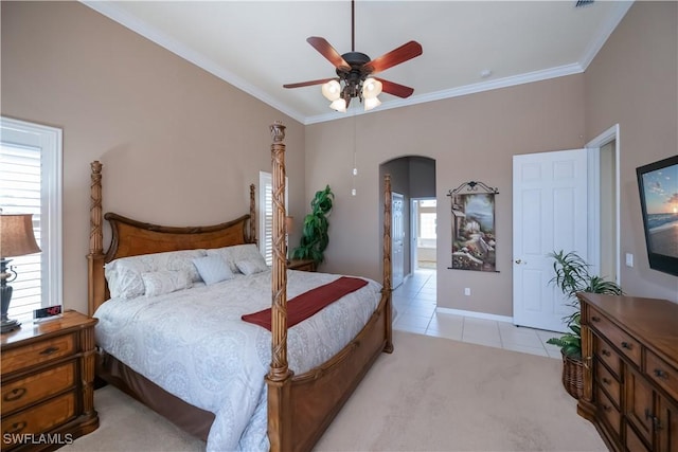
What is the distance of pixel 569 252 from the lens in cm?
370

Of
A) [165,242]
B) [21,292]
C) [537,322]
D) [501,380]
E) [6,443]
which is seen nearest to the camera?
[6,443]

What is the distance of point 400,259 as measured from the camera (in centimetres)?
687

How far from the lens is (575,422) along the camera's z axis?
2137mm

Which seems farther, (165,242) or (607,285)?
(165,242)

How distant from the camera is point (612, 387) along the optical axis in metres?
1.86

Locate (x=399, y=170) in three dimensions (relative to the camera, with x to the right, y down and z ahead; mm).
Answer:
(1436, -1299, 6668)

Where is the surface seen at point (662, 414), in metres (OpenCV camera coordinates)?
(1.55, 0.90, 1.35)

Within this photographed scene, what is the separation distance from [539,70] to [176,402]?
5.49 meters

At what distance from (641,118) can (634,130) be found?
0.51 ft

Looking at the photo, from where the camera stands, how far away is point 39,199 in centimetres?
232

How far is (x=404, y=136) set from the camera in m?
4.90

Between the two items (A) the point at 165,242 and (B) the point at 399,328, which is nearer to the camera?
(A) the point at 165,242

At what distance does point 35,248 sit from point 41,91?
139 cm

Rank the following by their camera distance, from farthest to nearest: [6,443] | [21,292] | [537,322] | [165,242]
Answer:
1. [537,322]
2. [165,242]
3. [21,292]
4. [6,443]

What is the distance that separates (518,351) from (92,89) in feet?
17.1

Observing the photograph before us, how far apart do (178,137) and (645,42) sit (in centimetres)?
462

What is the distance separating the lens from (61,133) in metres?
2.44

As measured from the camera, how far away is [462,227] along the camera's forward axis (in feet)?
14.7

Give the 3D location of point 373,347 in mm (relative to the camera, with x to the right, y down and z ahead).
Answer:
(356, 1261, 2928)

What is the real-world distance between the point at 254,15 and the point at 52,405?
3597mm

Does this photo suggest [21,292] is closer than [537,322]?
Yes

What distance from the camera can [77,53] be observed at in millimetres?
2541
